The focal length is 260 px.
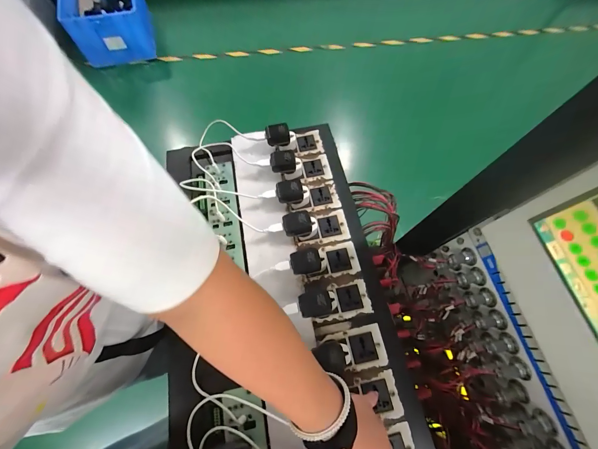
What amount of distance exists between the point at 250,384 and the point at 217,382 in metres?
0.205

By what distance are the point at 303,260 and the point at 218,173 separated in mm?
289

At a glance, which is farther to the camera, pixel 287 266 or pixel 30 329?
pixel 287 266

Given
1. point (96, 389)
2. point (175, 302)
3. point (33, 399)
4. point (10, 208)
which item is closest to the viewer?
point (10, 208)

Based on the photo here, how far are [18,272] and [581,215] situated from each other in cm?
41.7

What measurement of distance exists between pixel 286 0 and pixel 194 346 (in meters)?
2.750

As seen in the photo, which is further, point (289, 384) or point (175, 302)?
point (289, 384)

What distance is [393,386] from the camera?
411 mm

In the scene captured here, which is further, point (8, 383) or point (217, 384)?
point (217, 384)

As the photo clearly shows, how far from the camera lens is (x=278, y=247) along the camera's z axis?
50.0 centimetres

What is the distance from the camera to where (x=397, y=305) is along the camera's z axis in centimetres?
51.6

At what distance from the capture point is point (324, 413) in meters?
0.250

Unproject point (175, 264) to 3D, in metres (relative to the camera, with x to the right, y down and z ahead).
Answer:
(-0.078, 0.025, 0.167)

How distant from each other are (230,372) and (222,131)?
50.2 cm

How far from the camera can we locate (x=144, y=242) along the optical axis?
0.504 feet

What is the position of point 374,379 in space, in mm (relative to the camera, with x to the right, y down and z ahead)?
(119, 245, 417)

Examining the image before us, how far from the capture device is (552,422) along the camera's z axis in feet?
1.160

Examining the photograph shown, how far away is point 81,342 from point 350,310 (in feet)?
1.187

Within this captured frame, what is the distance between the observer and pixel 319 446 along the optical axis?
0.263 meters

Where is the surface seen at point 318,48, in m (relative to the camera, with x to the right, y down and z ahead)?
(0.168, -1.498, 2.253)

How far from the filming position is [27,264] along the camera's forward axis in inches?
6.03

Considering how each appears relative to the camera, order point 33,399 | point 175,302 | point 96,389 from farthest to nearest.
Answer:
point 96,389
point 33,399
point 175,302

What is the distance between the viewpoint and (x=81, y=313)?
0.238 meters
